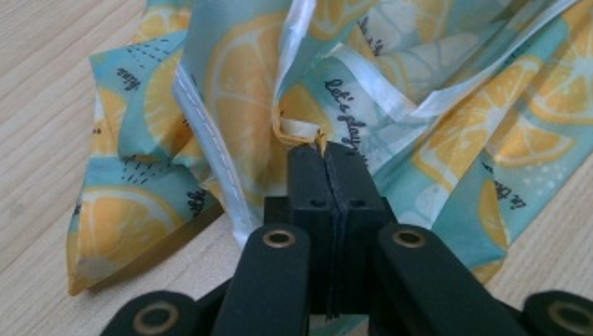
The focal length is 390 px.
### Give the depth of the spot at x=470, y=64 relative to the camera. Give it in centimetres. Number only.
14.3

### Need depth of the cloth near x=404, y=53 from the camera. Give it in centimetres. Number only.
14.3

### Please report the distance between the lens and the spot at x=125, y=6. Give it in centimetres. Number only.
17.5

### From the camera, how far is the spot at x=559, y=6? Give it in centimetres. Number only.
14.6

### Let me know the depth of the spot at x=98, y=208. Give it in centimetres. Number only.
11.7

